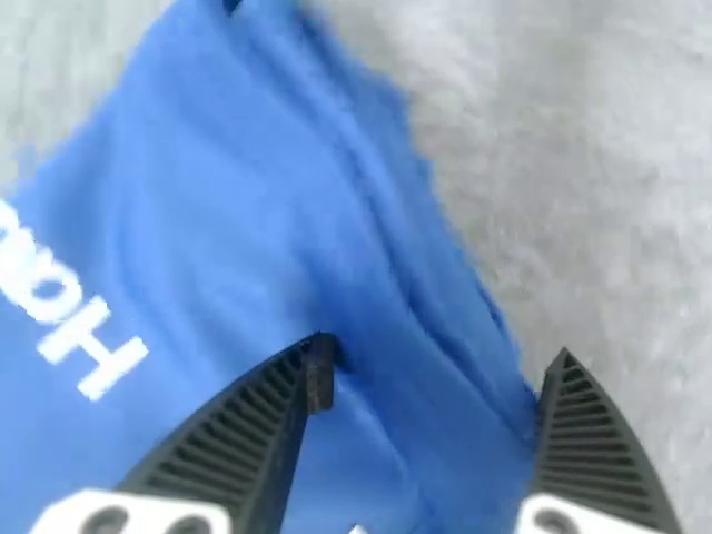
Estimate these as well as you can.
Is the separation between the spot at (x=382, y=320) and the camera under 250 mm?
Yes.
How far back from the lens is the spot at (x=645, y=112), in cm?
~15.6 cm.
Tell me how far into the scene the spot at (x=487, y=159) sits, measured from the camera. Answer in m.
~0.153 m.
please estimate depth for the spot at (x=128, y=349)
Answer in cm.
~13.6 cm.
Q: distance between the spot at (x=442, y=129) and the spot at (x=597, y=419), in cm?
~9.1 cm.
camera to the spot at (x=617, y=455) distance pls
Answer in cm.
~9.1 cm.
